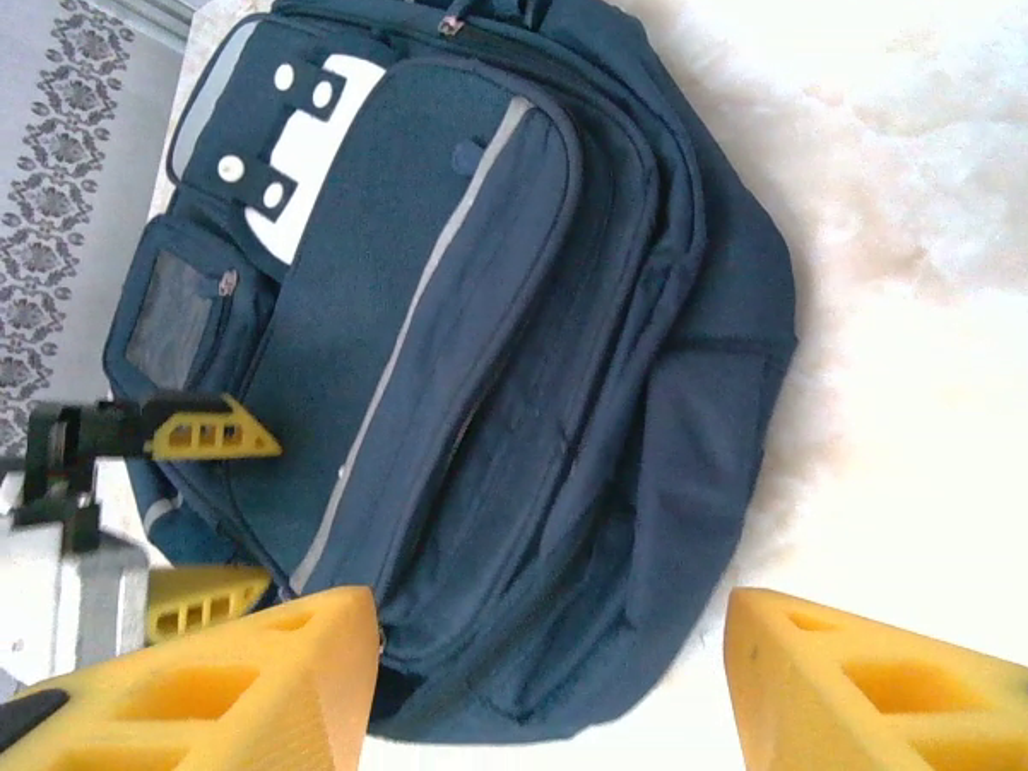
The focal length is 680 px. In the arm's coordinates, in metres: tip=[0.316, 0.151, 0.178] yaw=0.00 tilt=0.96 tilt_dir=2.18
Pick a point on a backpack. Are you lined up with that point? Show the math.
Backpack: at (514, 344)
Spot straight below the gripper: (872, 584)
Gap right in the picture ≈ -0.090 m
Gap up in the picture ≈ 0.082 m
Picture right, in the arm's axes = (cos(yaw), sin(yaw)) = (cos(0.00), sin(0.00)) = (1.000, 0.000)
Picture up, in the arm's axes = (-sin(yaw), cos(yaw)) = (0.000, 1.000)
Move = gap right * picture right + gap up * picture up = -0.090 * (1.000, 0.000) + 0.082 * (0.000, 1.000) = (-0.090, 0.082) m
Target = tip + move = (0.316, 0.151) + (-0.090, 0.082) = (0.226, 0.233) m
Distance to move = sqrt((-0.090)^2 + 0.082^2) = 0.122 m
Lined up (within 0.02 m)? 0.122 >= 0.02, so no
